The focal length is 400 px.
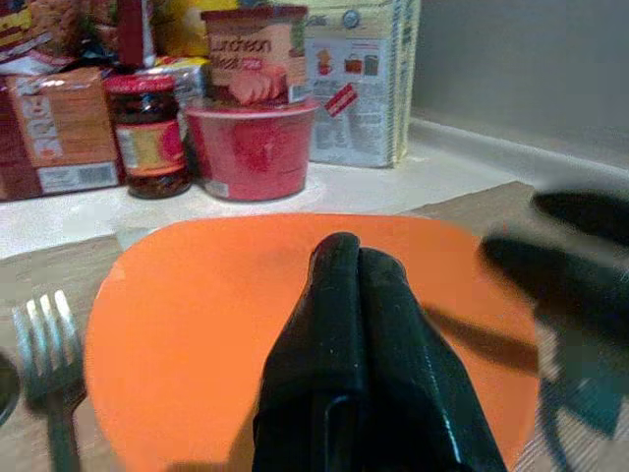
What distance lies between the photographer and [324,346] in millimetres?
61

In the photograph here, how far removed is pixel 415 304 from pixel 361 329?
1.3 centimetres

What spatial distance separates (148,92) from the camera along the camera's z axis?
34.4 cm

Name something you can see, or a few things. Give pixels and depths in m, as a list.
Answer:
- silver fork (44, 355): 0.188 m

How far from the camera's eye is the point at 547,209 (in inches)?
7.49

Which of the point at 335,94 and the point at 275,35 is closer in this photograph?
the point at 275,35

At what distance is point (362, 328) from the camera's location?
0.067 m

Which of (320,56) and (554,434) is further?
(320,56)

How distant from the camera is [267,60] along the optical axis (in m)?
0.329

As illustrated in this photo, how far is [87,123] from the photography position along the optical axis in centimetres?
37.1

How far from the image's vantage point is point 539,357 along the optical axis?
0.184 meters

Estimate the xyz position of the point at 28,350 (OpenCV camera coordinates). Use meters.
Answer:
(-0.146, 0.059, 0.192)

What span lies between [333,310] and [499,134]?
0.458 m

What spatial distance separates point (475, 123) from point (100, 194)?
0.431 metres

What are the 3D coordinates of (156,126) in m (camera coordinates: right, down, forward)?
(-0.149, -0.096, 0.355)

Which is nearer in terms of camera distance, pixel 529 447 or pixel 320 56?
pixel 529 447

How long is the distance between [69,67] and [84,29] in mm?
37

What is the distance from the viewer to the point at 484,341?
19.1 cm
